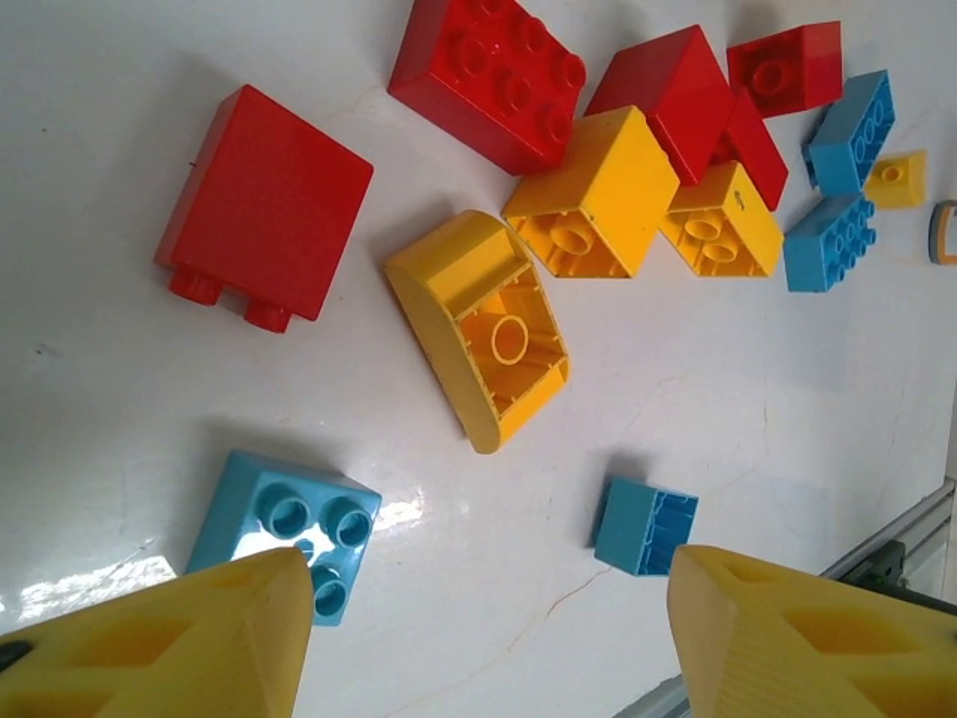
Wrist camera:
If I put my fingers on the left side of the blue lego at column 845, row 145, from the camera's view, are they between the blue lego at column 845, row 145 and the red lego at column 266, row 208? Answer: yes
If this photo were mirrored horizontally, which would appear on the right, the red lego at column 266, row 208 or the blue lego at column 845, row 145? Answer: the red lego
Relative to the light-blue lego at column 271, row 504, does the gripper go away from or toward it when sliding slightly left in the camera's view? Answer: toward
